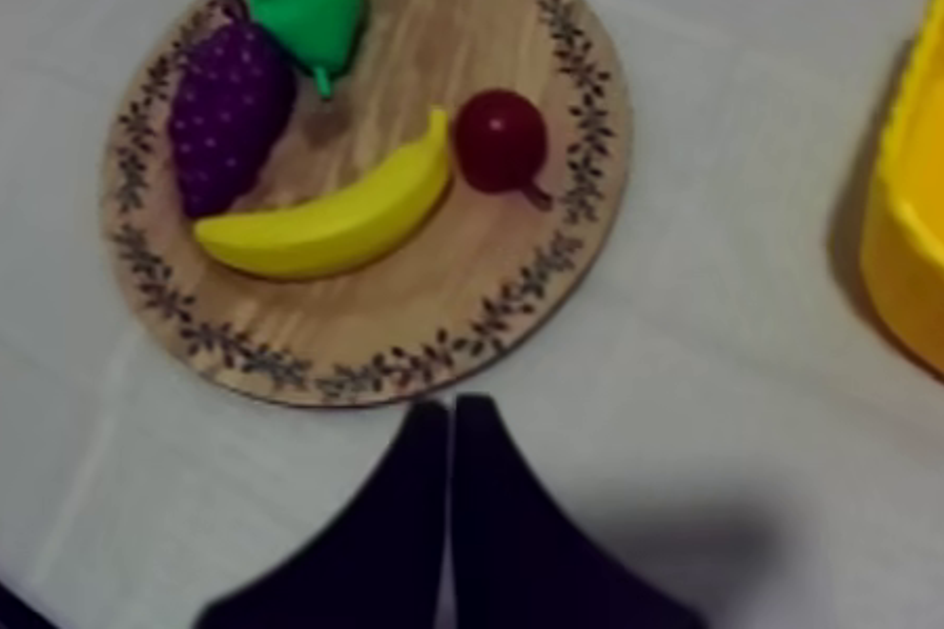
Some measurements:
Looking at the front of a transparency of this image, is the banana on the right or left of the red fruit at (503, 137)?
Left
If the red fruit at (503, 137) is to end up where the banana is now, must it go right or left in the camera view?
Left
